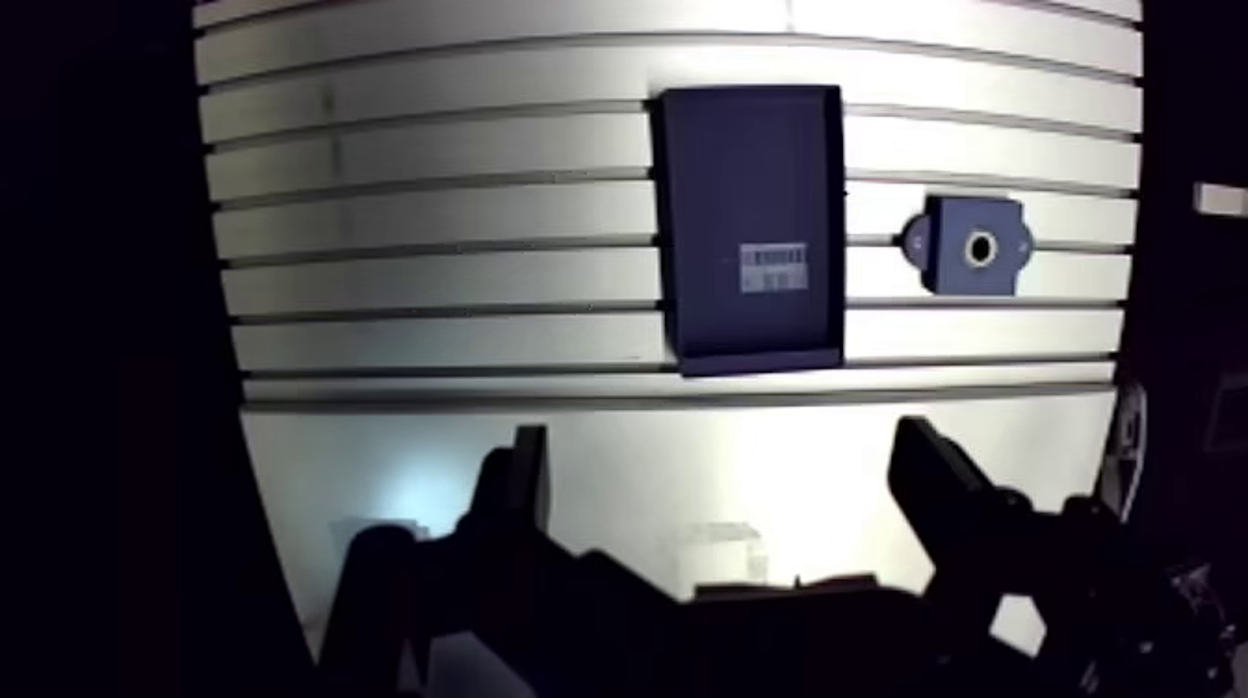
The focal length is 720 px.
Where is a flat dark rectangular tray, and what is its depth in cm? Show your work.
Pixel: (751, 225)
Opposite edges: (743, 86), (756, 372)
Apparent size = sqrt((756 - 743)**2 + (372 - 86)**2) = 286 px
Real size ~ 20.9 cm
Depth = focal length * real size / apparent size = 720 * 20.9 / 286 = 52.6 cm
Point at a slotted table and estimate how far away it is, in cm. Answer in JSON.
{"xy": [448, 203], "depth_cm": 51.7}
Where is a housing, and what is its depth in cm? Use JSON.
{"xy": [972, 247], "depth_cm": 49.3}
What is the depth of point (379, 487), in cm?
58.7
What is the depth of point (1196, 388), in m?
1.499
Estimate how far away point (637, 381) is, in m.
0.558
